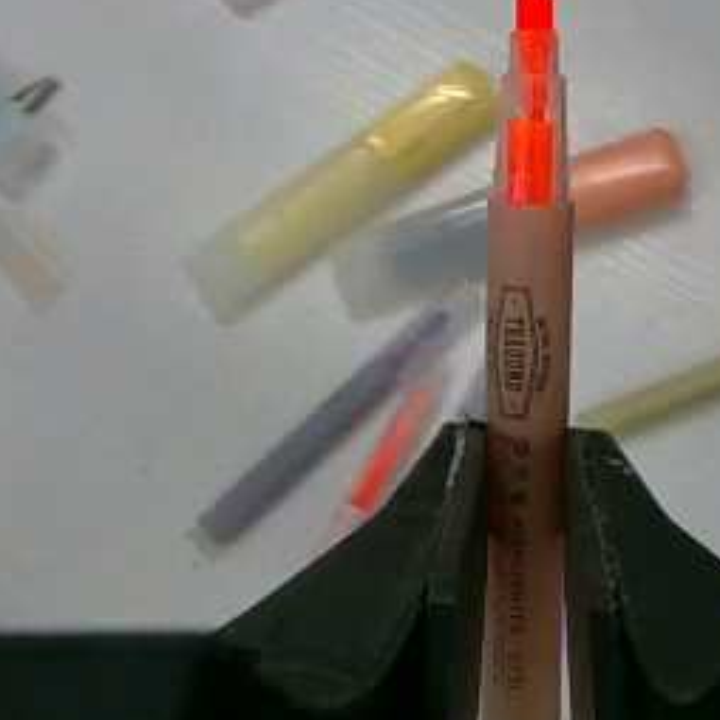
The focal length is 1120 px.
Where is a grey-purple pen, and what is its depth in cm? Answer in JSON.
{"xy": [449, 316], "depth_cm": 36.1}
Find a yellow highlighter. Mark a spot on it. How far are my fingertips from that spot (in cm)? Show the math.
Where the fingertips would meet: at (523, 452), depth ≈ 14.9 cm
Yellow highlighter: at (367, 174), depth ≈ 36.4 cm
Forward = object depth - fingertip depth = 36.4 - 14.9 = 21.5 cm
Right of the fingertips ≈ -5.1 cm
Down from the fingertips ≈ -6.0 cm
Total distance = sqrt(forward^2 + right^2 + down^2) = sqrt(21.5^2 + (-5.1)^2 + (-6.0)^2) = 22.9 cm
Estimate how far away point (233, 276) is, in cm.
36.5
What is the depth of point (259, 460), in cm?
35.6
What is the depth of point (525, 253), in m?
0.136
